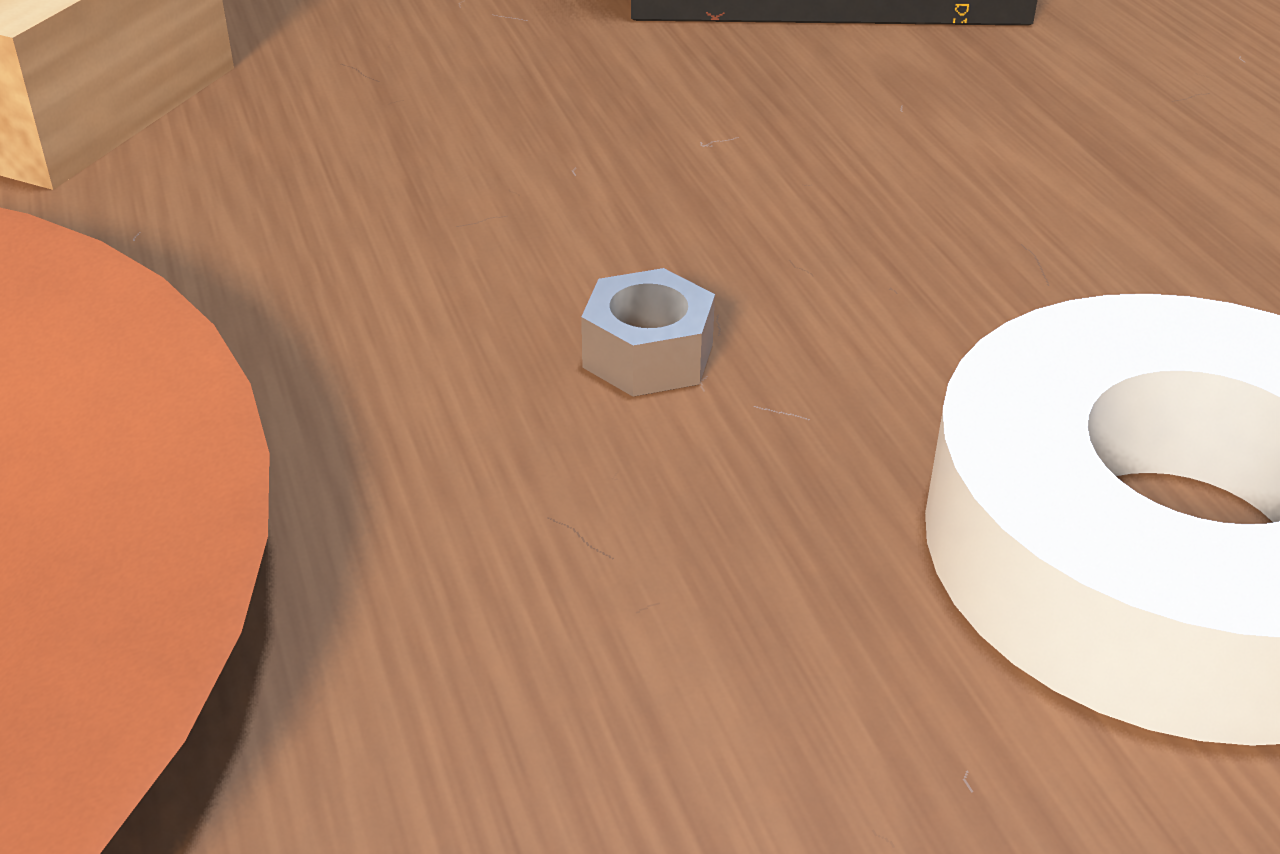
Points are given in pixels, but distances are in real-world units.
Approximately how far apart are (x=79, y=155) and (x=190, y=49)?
0.04m

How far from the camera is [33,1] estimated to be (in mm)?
280

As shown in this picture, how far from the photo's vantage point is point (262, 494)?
7.72 inches

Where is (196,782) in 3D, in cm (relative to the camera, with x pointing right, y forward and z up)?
(-5.3, 18.1, -4.2)

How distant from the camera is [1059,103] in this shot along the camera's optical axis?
0.32 m

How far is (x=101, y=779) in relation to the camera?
16.2 centimetres

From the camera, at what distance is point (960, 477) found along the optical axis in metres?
0.20

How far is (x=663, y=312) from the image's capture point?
24.9 centimetres

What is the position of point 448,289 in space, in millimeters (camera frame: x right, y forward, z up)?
(-33, 263, 24)

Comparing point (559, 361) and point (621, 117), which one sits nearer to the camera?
point (559, 361)

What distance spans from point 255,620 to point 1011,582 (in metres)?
0.10

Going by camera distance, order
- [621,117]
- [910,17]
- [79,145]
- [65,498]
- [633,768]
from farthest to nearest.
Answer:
[910,17] → [621,117] → [79,145] → [65,498] → [633,768]

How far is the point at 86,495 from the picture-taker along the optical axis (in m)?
0.20

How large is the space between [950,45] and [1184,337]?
140mm

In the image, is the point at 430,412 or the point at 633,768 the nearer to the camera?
the point at 633,768

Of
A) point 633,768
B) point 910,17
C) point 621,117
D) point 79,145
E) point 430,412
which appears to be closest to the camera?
point 633,768

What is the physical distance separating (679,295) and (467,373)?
0.04 meters

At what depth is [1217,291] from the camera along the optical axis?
264 millimetres

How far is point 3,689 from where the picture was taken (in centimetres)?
17.9

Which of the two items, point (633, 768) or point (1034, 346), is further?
point (1034, 346)

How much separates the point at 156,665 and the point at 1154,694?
11.8 cm

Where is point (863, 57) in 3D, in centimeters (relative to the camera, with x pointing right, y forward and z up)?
(4.9, 33.5, 8.1)
